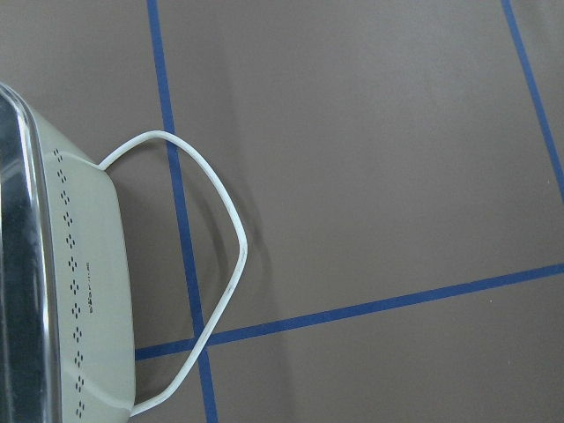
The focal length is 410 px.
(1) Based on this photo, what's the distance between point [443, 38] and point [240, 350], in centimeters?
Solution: 40.6 centimeters.
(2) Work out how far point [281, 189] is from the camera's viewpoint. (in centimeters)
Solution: 41.8 centimeters.
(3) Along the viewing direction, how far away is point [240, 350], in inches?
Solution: 15.2 inches.
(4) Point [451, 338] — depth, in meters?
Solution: 0.407 meters.
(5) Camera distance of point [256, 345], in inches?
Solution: 15.3 inches.
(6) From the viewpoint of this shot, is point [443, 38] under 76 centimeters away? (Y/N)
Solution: Y.
